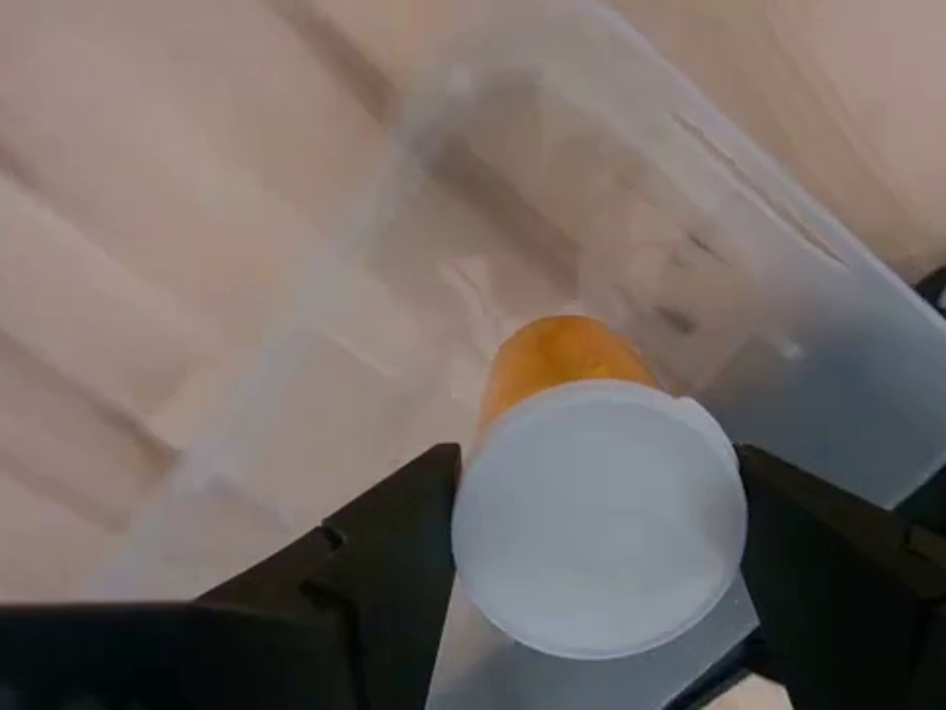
Judging by the image, how wide do you think the white cap is?
[1] 3.4 inches [2] 7.0 inches [3] 14.4 inches [4] 1.7 inches
=> [4]
